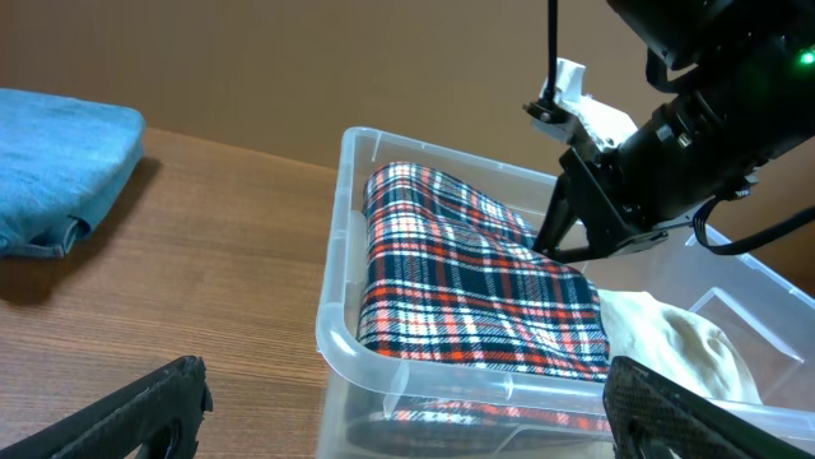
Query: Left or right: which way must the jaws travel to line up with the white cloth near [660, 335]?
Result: I'm going with right.
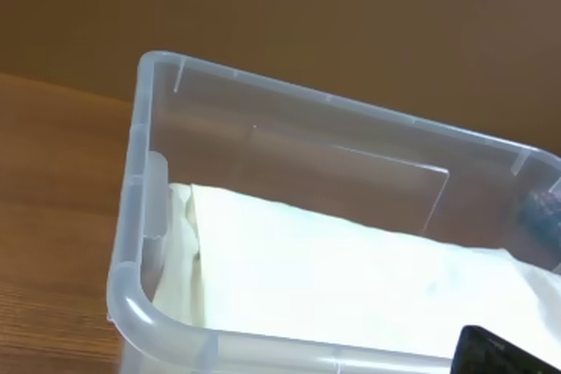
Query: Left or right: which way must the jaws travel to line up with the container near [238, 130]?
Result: I'm going with right.
